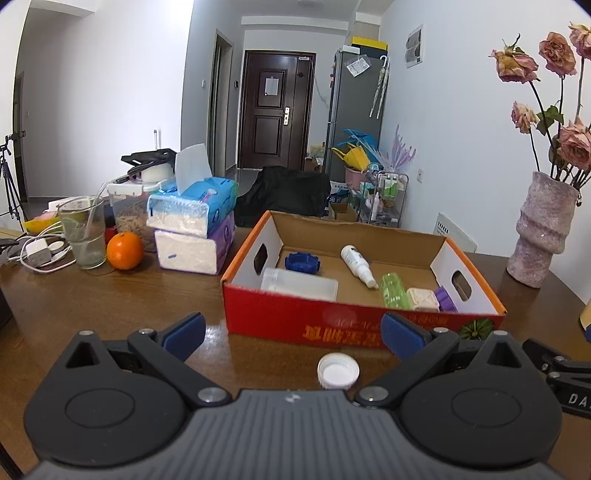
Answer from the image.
Relative to the white cap @ (338,370), the dark door @ (277,110) is further back by 3.93 metres.
Relative to the brown wooden table @ (92,295), the spot at (401,112) is further back by 1.74 metres.
Relative to the spot at (278,298), the spot at (362,177) is further back by 2.12 metres.
Relative to the spot at (462,320), the spot at (61,291) is further back by 0.05 metres.
Relative to the spot at (359,473), the spot at (509,358) is further back by 0.03 metres.
distance from the brown wooden table @ (92,295) to the dark door @ (277,110) is roughly 4.50 metres
From the white cap @ (338,370) to the spot at (61,291) it is 0.41 metres.
